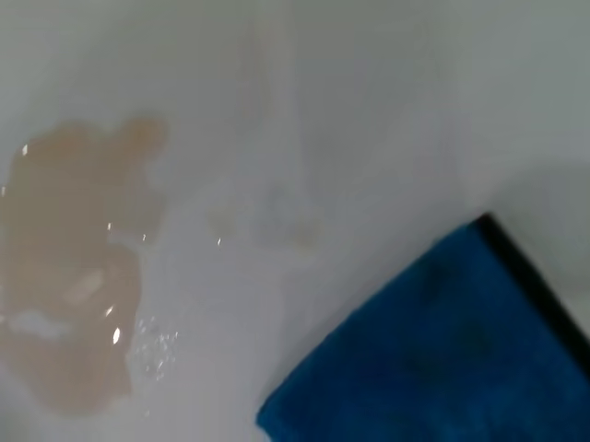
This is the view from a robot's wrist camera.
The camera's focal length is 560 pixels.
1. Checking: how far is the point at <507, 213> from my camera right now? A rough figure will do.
Approx. 23 cm.
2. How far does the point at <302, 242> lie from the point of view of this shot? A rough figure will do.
Approx. 24 cm.
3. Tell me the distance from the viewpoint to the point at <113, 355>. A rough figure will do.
Approx. 25 cm.
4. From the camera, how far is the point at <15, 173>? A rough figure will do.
Approx. 25 cm.
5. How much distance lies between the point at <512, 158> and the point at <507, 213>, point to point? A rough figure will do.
Approx. 2 cm.
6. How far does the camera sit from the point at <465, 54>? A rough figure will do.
Approx. 23 cm.
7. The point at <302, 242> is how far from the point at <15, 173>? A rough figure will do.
Approx. 13 cm.
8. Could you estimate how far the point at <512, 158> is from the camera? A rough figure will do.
Approx. 23 cm.
